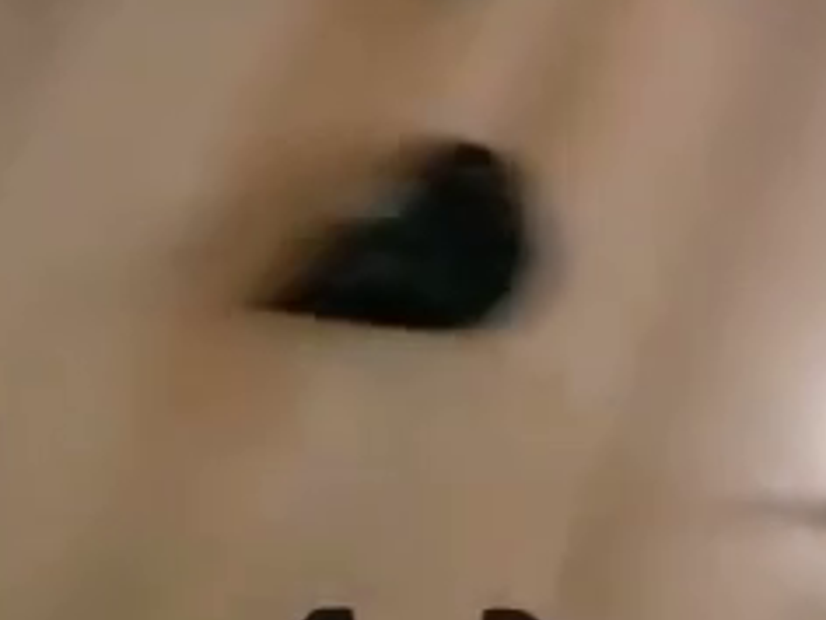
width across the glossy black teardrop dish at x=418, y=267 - 0.040 m.
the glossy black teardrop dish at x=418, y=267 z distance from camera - 0.282 m.
